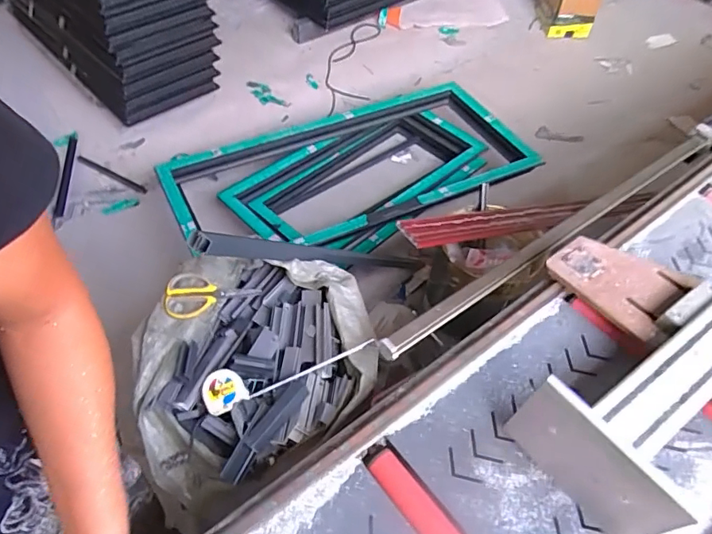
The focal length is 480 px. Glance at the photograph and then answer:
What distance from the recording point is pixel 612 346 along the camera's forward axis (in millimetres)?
800

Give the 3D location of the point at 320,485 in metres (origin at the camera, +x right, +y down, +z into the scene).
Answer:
(-0.047, 0.286, 0.618)

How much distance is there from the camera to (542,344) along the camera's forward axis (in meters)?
0.784

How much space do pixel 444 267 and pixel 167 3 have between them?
5.338ft

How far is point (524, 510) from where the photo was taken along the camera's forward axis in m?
0.630

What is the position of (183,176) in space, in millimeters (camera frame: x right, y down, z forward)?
(-652, -340, 1781)

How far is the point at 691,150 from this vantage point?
3.926ft

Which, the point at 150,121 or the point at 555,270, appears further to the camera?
the point at 150,121

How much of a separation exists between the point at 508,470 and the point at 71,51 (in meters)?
2.532

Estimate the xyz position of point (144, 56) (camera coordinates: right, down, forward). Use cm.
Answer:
(-91.2, -90.2, 204.1)

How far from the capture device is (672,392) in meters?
0.660

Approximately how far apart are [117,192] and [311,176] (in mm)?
800

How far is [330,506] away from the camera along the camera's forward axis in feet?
1.999

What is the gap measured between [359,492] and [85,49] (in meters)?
2.275

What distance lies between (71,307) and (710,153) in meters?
1.362

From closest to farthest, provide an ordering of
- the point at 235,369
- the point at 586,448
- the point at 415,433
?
1. the point at 586,448
2. the point at 415,433
3. the point at 235,369

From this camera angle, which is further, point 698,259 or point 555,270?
point 698,259

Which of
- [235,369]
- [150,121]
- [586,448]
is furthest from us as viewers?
[150,121]

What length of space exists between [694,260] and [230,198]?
1376 mm

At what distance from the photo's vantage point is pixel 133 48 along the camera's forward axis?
1.977 meters

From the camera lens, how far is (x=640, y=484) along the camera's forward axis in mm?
527

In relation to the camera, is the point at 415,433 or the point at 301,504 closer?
the point at 301,504

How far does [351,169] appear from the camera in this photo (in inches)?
83.31
